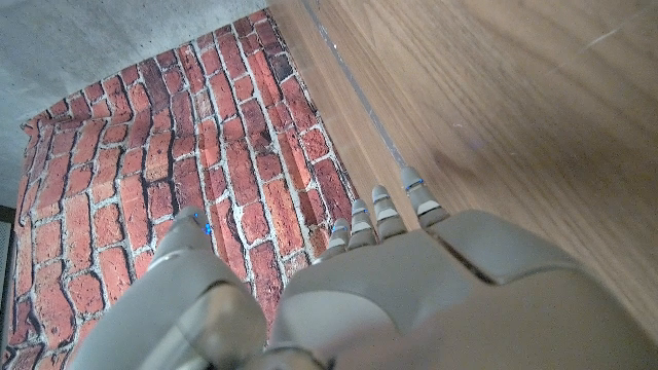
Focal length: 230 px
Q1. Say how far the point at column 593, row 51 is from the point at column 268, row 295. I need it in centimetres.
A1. Going straight from the point at column 593, row 51 to the point at column 268, row 295 covers 51.4 centimetres.

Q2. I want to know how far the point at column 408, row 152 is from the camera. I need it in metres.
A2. The camera is separated from the point at column 408, row 152 by 0.250 metres.

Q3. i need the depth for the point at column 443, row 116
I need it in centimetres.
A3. From the viewpoint of this photo, the point at column 443, row 116 is 17.9 centimetres away.

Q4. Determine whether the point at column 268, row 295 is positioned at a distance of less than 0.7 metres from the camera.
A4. Yes

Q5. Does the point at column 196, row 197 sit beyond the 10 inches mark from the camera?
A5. Yes

